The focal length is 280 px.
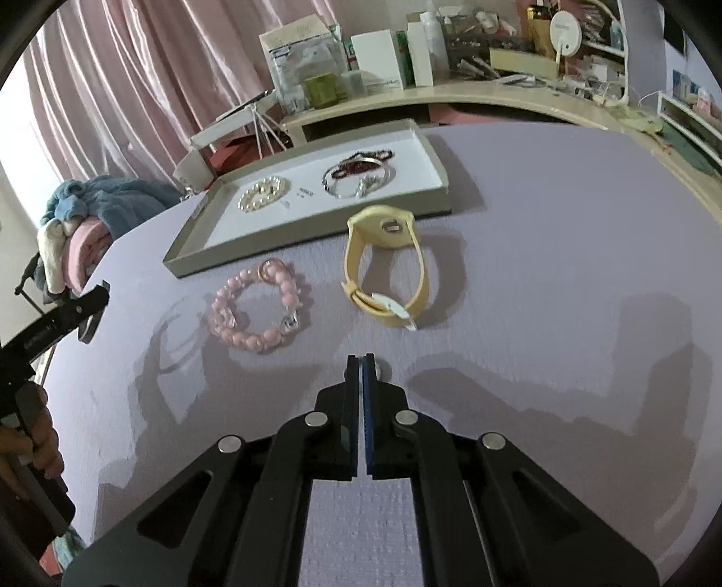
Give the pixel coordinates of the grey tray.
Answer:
(190, 253)

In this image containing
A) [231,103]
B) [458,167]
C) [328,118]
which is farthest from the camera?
[231,103]

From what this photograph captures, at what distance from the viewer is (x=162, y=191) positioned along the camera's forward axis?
97.4cm

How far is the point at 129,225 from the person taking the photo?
2.517ft

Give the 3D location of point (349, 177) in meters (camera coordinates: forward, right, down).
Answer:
(0.294, -0.013, -0.130)

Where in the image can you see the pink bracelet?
[262,312]

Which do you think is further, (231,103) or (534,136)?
(231,103)

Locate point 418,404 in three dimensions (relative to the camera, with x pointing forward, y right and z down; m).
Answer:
(0.134, 0.030, 0.057)

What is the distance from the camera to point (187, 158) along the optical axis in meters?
0.56

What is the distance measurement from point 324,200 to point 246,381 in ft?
0.63

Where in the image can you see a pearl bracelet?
[264, 193]

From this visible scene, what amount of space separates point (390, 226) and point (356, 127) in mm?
642

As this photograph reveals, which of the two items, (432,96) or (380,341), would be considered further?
(432,96)

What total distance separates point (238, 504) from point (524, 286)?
184mm

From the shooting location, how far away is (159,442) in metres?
0.15

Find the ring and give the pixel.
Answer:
(378, 368)

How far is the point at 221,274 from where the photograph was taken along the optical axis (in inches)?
9.76

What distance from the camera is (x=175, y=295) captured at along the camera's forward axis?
0.25 metres

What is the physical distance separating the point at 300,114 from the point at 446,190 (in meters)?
0.63

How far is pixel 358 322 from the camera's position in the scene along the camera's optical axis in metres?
0.18

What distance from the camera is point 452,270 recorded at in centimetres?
18.1
